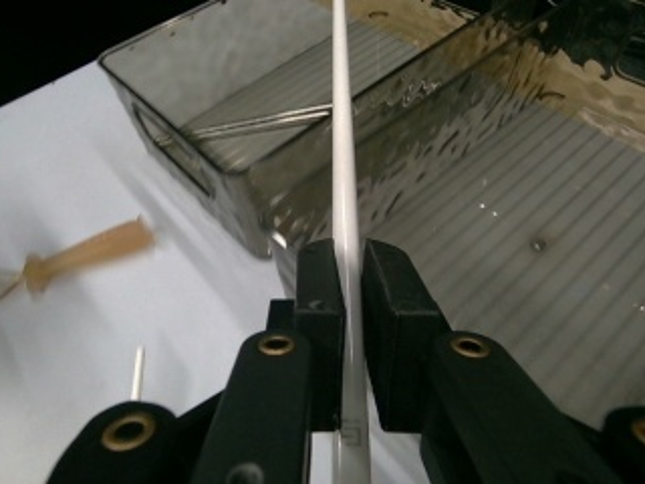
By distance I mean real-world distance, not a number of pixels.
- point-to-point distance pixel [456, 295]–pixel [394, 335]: 18.0cm
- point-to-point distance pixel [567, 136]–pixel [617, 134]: 3.1cm
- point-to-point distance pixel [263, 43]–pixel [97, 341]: 25.8cm
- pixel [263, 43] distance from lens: 35.5cm
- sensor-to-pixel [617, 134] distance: 29.9cm
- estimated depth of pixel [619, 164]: 28.4cm
